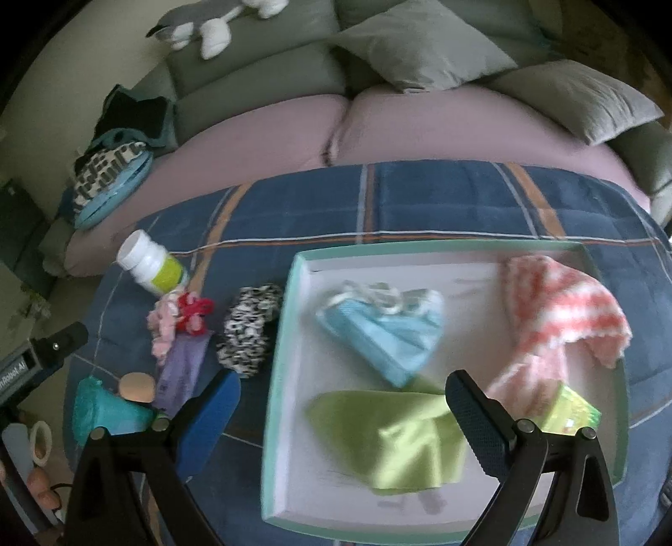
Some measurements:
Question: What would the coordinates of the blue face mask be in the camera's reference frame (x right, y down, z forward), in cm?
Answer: (4.0, 2.4, 18.5)

